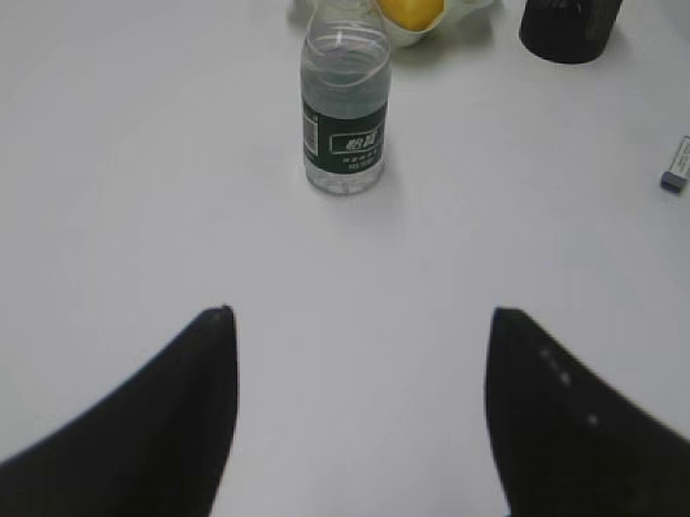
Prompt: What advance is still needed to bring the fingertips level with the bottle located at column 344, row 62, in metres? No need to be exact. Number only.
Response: 0.28

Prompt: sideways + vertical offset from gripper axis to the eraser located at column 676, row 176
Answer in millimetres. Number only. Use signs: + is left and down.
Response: [-234, 88]

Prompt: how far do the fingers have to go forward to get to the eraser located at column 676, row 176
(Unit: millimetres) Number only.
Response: 339

